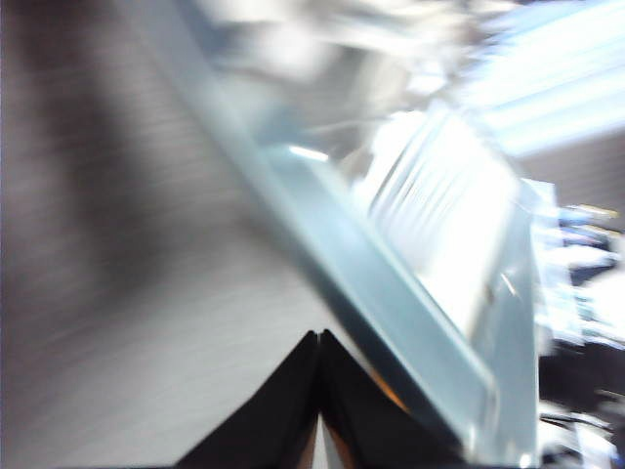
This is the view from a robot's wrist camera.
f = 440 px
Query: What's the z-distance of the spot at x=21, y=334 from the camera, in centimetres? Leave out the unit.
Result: 11.9
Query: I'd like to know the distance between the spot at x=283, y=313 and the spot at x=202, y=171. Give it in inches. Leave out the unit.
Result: 3.2
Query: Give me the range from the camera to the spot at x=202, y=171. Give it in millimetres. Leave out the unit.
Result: 194
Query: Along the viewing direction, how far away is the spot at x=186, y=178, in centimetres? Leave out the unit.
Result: 18.4
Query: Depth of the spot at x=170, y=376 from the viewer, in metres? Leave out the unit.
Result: 0.157
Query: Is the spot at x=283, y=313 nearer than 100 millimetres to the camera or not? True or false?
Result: False
